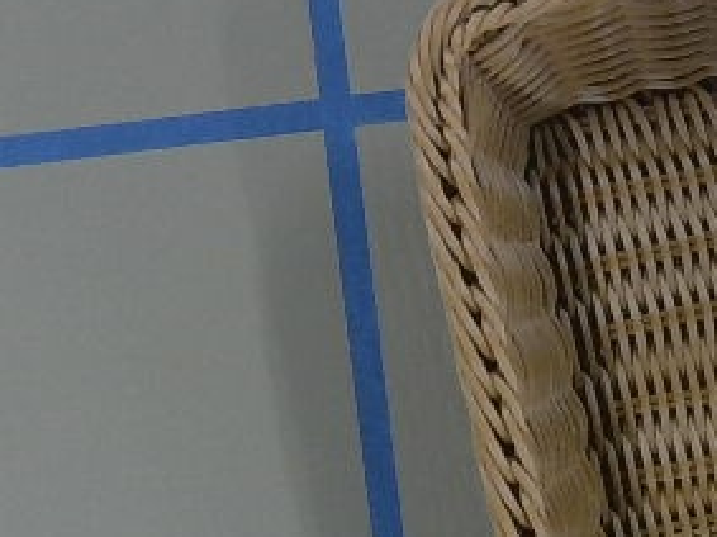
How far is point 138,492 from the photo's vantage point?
1.226 ft

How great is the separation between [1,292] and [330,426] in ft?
0.375

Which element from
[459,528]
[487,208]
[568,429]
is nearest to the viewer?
[487,208]

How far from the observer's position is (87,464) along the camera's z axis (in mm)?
375

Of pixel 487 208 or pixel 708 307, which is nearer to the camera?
pixel 487 208

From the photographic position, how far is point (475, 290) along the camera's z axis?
31.1 cm

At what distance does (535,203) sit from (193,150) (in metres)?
0.110

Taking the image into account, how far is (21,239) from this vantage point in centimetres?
38.0

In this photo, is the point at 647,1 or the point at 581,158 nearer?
the point at 647,1

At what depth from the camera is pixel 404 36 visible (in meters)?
0.382

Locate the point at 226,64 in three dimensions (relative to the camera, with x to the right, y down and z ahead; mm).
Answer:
(-42, -66, 382)

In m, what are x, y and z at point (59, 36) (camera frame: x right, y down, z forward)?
(-0.097, -0.075, 0.384)

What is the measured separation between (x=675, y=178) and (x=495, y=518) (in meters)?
0.126

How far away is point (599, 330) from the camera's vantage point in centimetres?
36.3

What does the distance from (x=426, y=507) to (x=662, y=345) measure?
0.294 ft

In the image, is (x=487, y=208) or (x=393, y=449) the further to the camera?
(x=393, y=449)

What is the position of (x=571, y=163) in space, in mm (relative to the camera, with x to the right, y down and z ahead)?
(66, -33, 366)

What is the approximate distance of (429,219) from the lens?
31.2 cm

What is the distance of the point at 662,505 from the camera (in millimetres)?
360

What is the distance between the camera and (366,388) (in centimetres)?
37.4

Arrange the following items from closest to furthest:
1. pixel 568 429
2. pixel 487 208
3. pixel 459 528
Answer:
1. pixel 487 208
2. pixel 568 429
3. pixel 459 528

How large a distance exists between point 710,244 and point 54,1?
223mm

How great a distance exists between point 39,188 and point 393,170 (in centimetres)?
11.4
